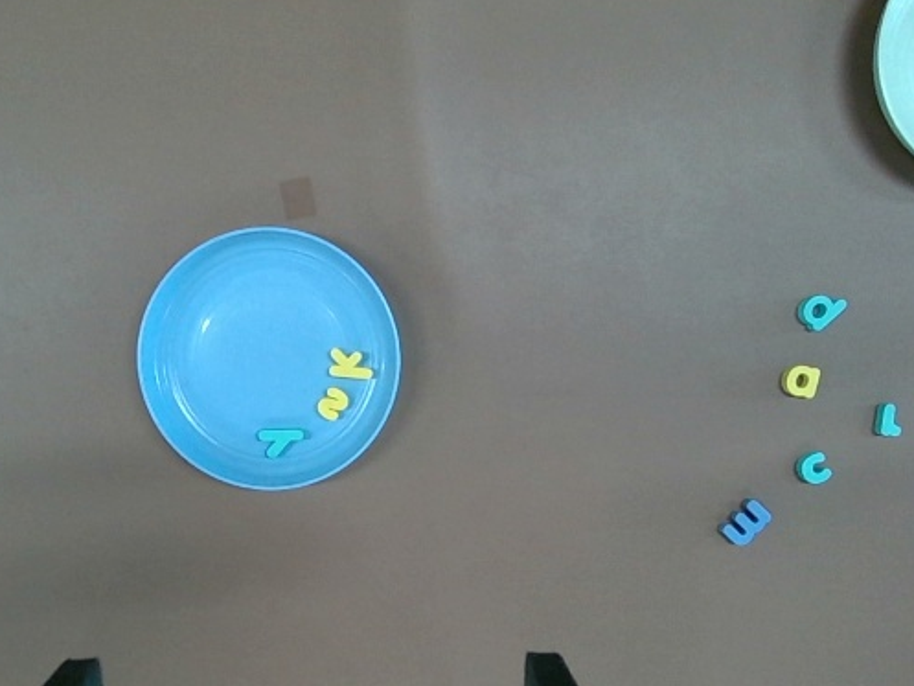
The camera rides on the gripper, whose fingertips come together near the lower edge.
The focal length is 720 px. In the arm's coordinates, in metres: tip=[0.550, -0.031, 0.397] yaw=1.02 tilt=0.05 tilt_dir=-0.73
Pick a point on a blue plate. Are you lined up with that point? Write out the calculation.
Blue plate: at (269, 354)
Spot straight below the gripper: (353, 412)
Offset right in the image: about -0.064 m
Offset up in the image: about 0.047 m
Image right, in the arm's axes = (cos(yaw), sin(yaw)) = (cos(1.02), sin(1.02)) = (0.523, 0.852)
Image up, in the arm's axes = (-sin(yaw), cos(yaw)) = (-0.852, 0.523)
Move = offset right * image right + offset up * image up = -0.064 * (0.523, 0.852) + 0.047 * (-0.852, 0.523) = (-0.074, -0.030) m
Goal = tip + move = (0.550, -0.031) + (-0.074, -0.030) = (0.476, -0.061) m
Distance to move = sqrt((-0.074)^2 + (-0.030)^2) = 0.080 m
Lined up (within 0.02 m)? 0.080 >= 0.02, so no
